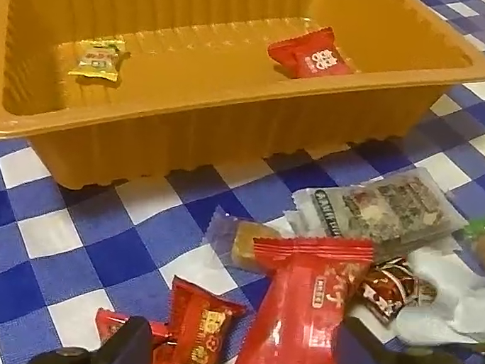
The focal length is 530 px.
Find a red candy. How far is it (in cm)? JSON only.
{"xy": [312, 54], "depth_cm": 33.4}
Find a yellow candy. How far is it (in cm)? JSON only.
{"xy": [99, 59], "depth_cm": 33.4}
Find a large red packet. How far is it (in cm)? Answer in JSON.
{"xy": [303, 318], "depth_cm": 19.9}
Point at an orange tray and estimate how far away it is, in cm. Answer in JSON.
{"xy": [232, 120], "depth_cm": 25.5}
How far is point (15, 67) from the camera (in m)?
0.252
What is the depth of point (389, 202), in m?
0.253
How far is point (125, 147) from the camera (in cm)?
24.8
